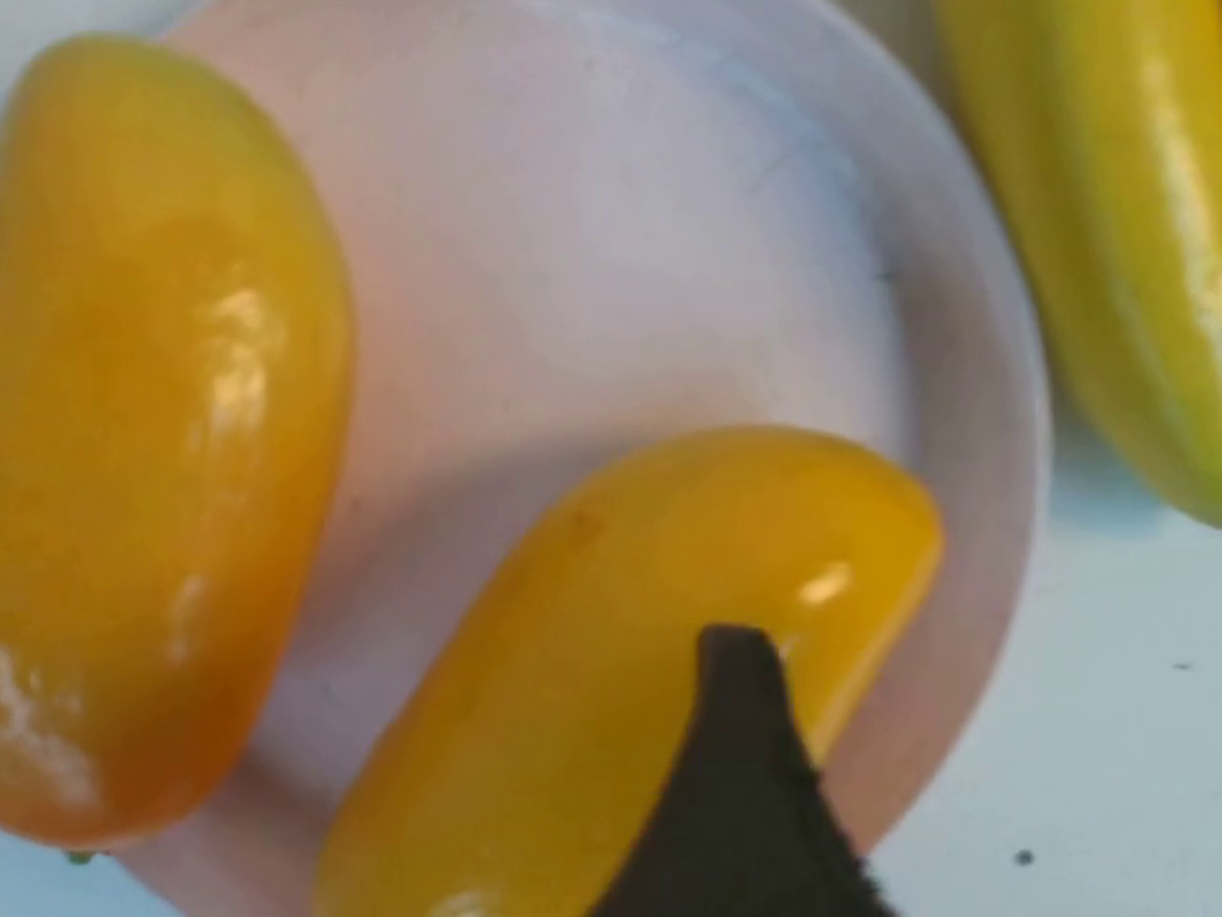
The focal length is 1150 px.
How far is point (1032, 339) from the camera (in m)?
0.200
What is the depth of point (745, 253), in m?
0.208
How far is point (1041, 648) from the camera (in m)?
0.217
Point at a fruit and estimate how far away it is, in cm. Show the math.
Pixel: (176, 319)
Edges: (176, 56), (176, 818)
Apparent size = 818 - 56 = 762 px
True size ~ 11.7 cm
Depth = focal length * true size / apparent size = 1150 * 11.7 / 762 = 17.7 cm
